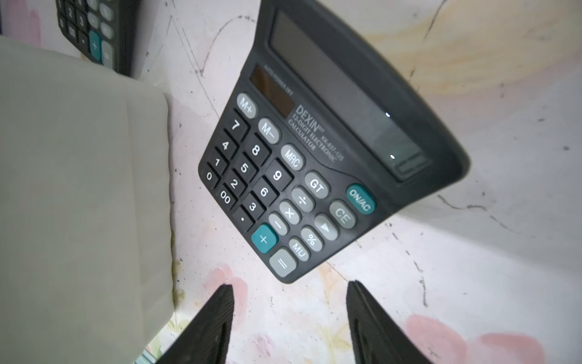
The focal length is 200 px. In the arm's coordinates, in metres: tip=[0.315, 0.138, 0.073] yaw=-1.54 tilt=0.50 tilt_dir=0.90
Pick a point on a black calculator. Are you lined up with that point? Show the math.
Black calculator: pixel (314, 158)
Going straight down, the gripper lands at: (314, 251)
Offset right in the picture ≈ 0.001 m
Offset up in the picture ≈ 0.057 m
Picture right, in the arm's axes = (cos(yaw), sin(yaw)) = (cos(-1.54), sin(-1.54)) = (0.031, -1.000)
Picture up, in the arm's axes = (-sin(yaw), cos(yaw)) = (1.000, 0.031)
Move = offset right · picture right + offset up · picture up = 0.001 · (0.031, -1.000) + 0.057 · (1.000, 0.031) = (0.057, 0.001) m
Target = tip + move = (0.315, 0.138) + (0.057, 0.001) = (0.372, 0.139) m
Distance to move = √(0.057² + 0.001²) = 0.057 m
Lined up (within 0.02 m)? 0.057 ≥ 0.02, so no
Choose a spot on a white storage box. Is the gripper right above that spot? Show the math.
White storage box: pixel (79, 189)
Going straight down, the gripper lands at: (314, 251)
Offset right in the picture ≈ -0.139 m
Offset up in the picture ≈ 0.037 m
Picture right, in the arm's axes = (cos(yaw), sin(yaw)) = (cos(-1.54), sin(-1.54)) = (0.031, -1.000)
Picture up, in the arm's axes = (-sin(yaw), cos(yaw)) = (1.000, 0.031)
Move = offset right · picture right + offset up · picture up = -0.139 · (0.031, -1.000) + 0.037 · (1.000, 0.031) = (0.033, 0.140) m
Target = tip + move = (0.315, 0.138) + (0.033, 0.140) = (0.348, 0.278) m
Distance to move = √(0.033² + 0.140²) = 0.144 m
Lined up (within 0.02 m)? 0.144 ≥ 0.02, so no
